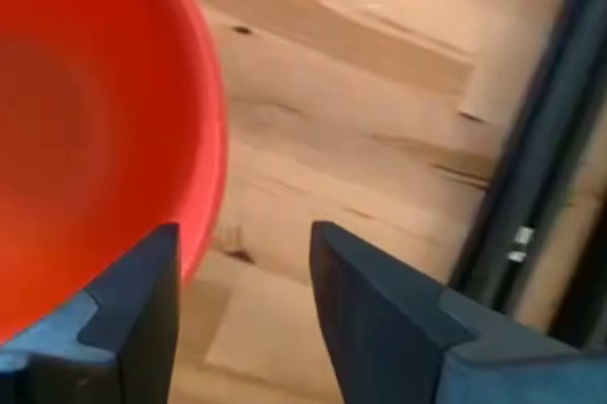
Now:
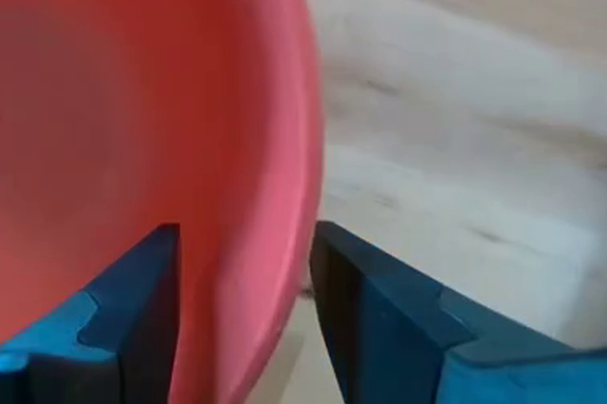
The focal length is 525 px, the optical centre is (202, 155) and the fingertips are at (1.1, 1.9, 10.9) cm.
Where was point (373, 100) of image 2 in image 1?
[284, 117]
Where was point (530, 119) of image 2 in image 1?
[388, 133]
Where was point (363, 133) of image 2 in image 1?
[277, 141]
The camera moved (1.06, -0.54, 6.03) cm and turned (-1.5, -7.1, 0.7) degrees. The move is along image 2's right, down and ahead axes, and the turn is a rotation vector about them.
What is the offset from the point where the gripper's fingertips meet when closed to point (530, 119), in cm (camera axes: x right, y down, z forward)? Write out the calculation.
Same point in image 1: (388, 133)
Lens distortion: small
Without the rotation = (388, 133) rotated by (1.5, 7.1, -0.7) degrees = (465, 115)
Disparity in x = 465 - 530 = -65 px
Pixels from centre = 465 - 202 = 263 px
Depth = (focal length * move right - pixels from centre * move ahead) / disparity = (525 * 1.06 - 263 * 6.03) / (-65) = (556.5 - 1585.89) / (-65) = -1029.39 / (-65) = 15.8 cm
Right of the camera = (x - centre x) * depth / focal length = (530 - 202) * 15.8 / 525 = 9.9 cm
Down from the camera = (y - centre y) * depth / focal length = (119 - 155) * 15.8 / 525 = -1.1 cm
From the fingertips = (right, down, depth) - fingertips = (9.9, -1.1, 15.8) - (1.1, 1.9, 10.9) = (8.8, -3.0, 4.9) cm
Would the fingertips close on that exact spot? no
